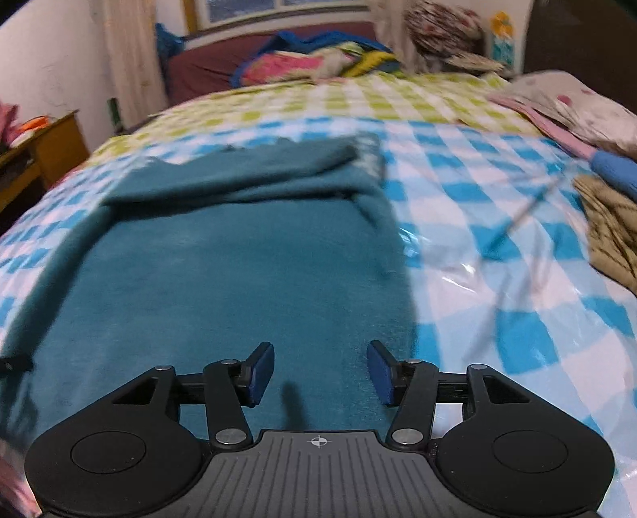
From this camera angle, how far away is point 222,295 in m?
0.23

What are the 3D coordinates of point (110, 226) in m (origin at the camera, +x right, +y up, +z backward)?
(-0.281, 0.048, -0.337)

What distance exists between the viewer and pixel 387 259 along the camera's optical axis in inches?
9.27

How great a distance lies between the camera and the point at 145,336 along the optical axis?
0.697ft

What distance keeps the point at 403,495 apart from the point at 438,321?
7.16 inches

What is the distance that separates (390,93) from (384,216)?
72.7cm

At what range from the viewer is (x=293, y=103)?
2.573ft

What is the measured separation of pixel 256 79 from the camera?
162.9 centimetres

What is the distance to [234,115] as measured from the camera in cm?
75.7

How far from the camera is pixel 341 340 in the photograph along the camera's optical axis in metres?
0.19

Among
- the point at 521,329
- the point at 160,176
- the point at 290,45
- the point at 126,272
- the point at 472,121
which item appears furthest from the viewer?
the point at 290,45

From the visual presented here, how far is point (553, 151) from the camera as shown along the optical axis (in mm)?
489

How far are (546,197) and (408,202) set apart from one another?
0.717ft

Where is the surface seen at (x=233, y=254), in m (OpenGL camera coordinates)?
(-0.078, 0.004, -0.270)

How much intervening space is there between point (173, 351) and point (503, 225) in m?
0.32

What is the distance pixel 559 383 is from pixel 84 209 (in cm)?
73.4

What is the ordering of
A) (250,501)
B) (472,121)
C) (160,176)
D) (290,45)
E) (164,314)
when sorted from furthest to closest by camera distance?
(290,45) → (472,121) → (160,176) → (164,314) → (250,501)

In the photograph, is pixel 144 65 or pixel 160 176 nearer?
pixel 160 176

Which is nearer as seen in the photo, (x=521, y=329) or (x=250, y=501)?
(x=250, y=501)

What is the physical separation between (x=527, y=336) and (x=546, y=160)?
46.6 cm

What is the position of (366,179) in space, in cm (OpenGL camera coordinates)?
(4.9, 8.3, -30.3)

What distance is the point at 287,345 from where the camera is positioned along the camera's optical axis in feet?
0.65

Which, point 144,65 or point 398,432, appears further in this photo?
point 144,65
